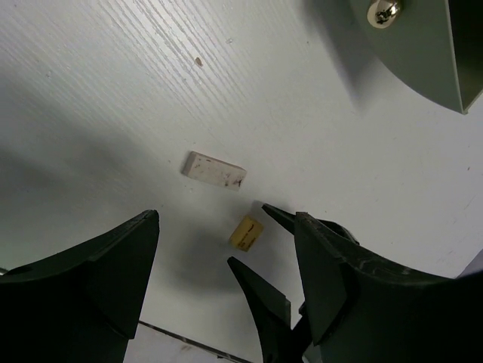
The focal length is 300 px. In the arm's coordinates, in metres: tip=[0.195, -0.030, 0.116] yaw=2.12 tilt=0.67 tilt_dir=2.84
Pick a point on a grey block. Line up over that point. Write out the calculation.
Grey block: at (215, 169)
Where the gripper would land: (160, 152)
Offset right in the picture ~ 0.042 m
Offset up in the picture ~ -0.018 m
Picture right, in the arm's axes = (cos(yaw), sin(yaw)) = (cos(2.12), sin(2.12)) = (-0.522, 0.853)
Picture up, in the arm's axes = (-sin(yaw), cos(yaw)) = (-0.853, -0.522)
Move = offset right * picture right + offset up * picture up = 0.042 * (-0.522, 0.853) + (-0.018) * (-0.853, -0.522) = (-0.007, 0.045) m
New position = tip + move = (0.195, -0.030) + (-0.007, 0.045) = (0.188, 0.015) m
Distance to move = sqrt((-0.007)**2 + 0.045**2) = 0.046 m
Lined up before moving (within 0.02 m)? 0.046 >= 0.02, so no
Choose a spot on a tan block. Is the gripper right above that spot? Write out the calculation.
Tan block: at (247, 232)
Where the gripper would land: (160, 152)
Offset right in the picture ~ 0.075 m
Offset up in the picture ~ -0.096 m
Picture right, in the arm's axes = (cos(yaw), sin(yaw)) = (cos(2.12), sin(2.12)) = (-0.522, 0.853)
Picture up, in the arm's axes = (-sin(yaw), cos(yaw)) = (-0.853, -0.522)
Move = offset right * picture right + offset up * picture up = 0.075 * (-0.522, 0.853) + (-0.096) * (-0.853, -0.522) = (0.043, 0.114) m
New position = tip + move = (0.195, -0.030) + (0.043, 0.114) = (0.238, 0.084) m
Distance to move = sqrt(0.043**2 + 0.114**2) = 0.122 m
Lined up (within 0.02 m)? 0.122 >= 0.02, so no
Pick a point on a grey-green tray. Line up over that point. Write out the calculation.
Grey-green tray: at (423, 53)
Where the gripper would land: (160, 152)
Offset right in the picture ~ 0.185 m
Offset up in the picture ~ 0.071 m
Picture right, in the arm's axes = (cos(yaw), sin(yaw)) = (cos(2.12), sin(2.12)) = (-0.522, 0.853)
Picture up, in the arm's axes = (-sin(yaw), cos(yaw)) = (-0.853, -0.522)
Move = offset right * picture right + offset up * picture up = 0.185 * (-0.522, 0.853) + 0.071 * (-0.853, -0.522) = (-0.157, 0.121) m
New position = tip + move = (0.195, -0.030) + (-0.157, 0.121) = (0.038, 0.091) m
Distance to move = sqrt((-0.157)**2 + 0.121**2) = 0.198 m
Lined up before moving (within 0.02 m)? 0.198 >= 0.02, so no
